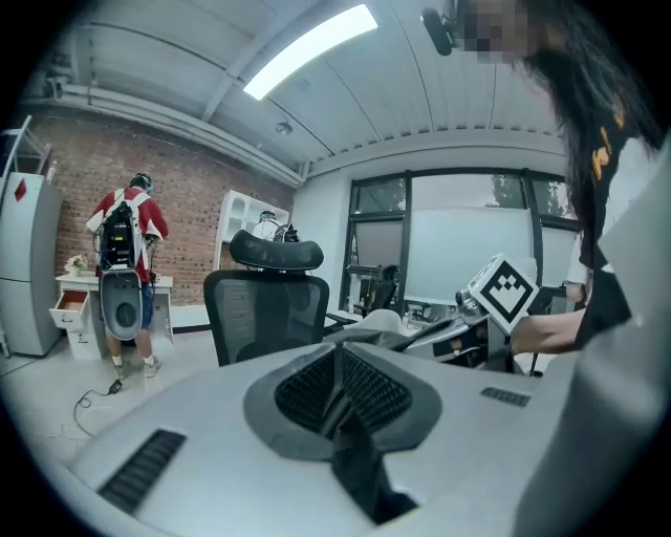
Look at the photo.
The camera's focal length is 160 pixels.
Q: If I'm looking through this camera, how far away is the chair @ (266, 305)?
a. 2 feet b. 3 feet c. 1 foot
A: a. 2 feet
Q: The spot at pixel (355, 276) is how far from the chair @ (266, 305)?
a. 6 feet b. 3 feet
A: a. 6 feet
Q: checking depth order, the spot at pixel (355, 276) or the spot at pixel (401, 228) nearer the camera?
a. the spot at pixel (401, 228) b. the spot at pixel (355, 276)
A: a. the spot at pixel (401, 228)
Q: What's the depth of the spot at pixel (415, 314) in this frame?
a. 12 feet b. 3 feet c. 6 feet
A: c. 6 feet
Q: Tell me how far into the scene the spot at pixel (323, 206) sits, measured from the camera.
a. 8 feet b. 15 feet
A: a. 8 feet
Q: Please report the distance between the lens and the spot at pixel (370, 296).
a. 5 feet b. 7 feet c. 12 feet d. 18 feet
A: b. 7 feet
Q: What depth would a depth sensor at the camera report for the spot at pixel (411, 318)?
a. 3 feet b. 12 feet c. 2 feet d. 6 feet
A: d. 6 feet
